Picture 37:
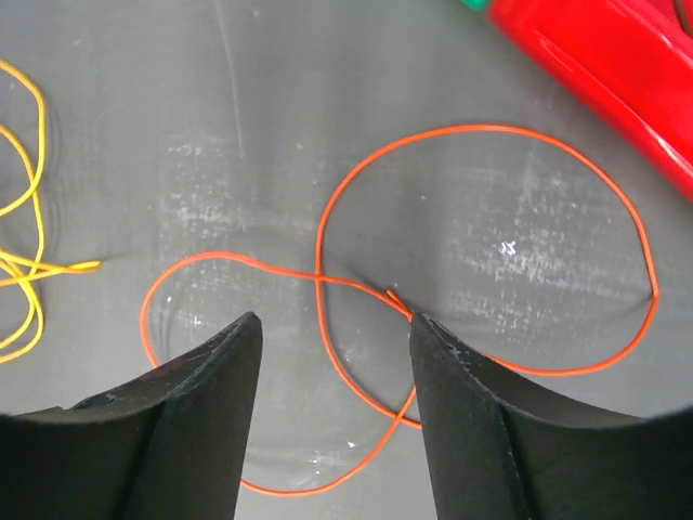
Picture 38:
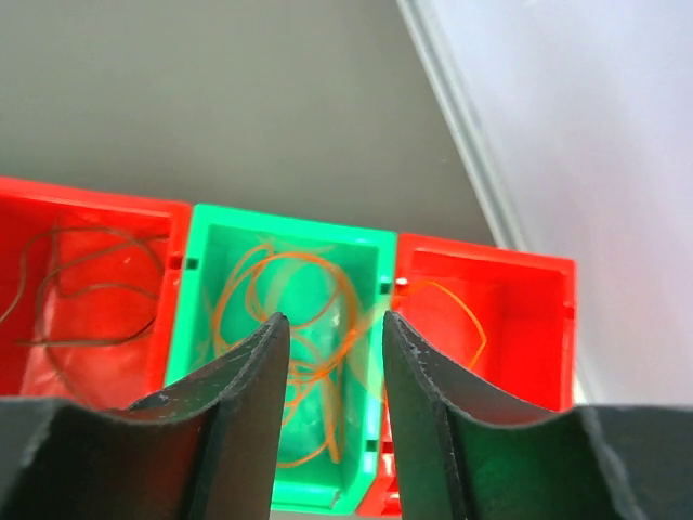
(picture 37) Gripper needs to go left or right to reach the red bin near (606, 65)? right
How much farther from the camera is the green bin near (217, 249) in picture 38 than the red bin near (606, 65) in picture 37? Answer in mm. 149 mm
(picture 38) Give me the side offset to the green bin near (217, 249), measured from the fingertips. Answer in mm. left 78 mm
